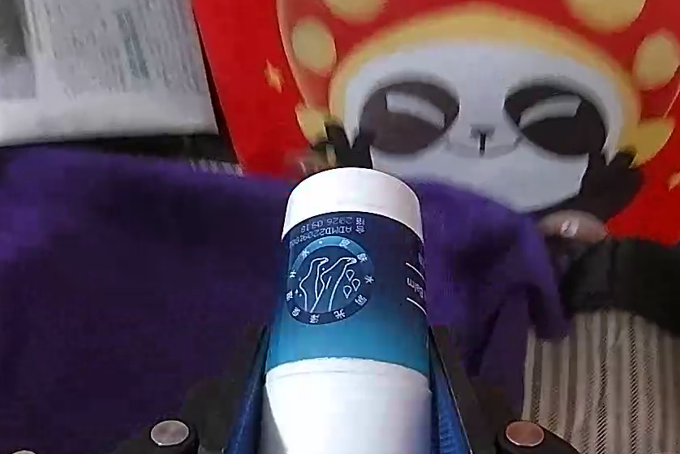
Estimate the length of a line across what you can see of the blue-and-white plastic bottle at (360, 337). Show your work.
Actual size: about 3.3 cm
Endpoints: (269, 330), (431, 344)
Size in pixels = sqrt((431 - 269)^2 + (344 - 330)^2) = 163 px
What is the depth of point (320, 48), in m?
0.172
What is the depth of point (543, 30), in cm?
14.2
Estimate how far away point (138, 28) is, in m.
0.189
